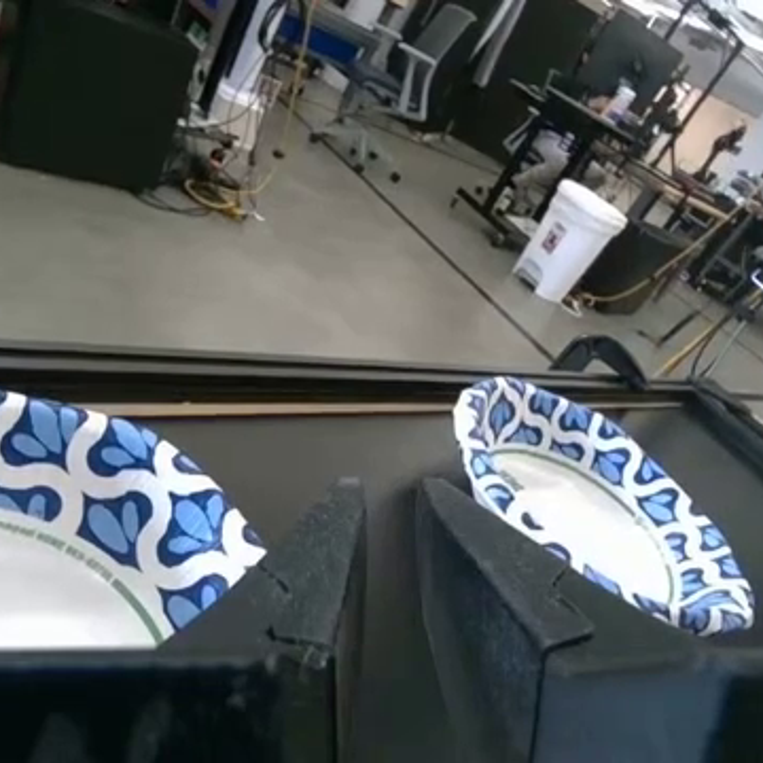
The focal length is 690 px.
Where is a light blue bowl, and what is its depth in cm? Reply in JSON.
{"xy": [524, 427], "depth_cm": 43.7}
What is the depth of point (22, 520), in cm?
24.1
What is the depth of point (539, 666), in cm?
6.2
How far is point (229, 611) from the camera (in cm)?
6.4
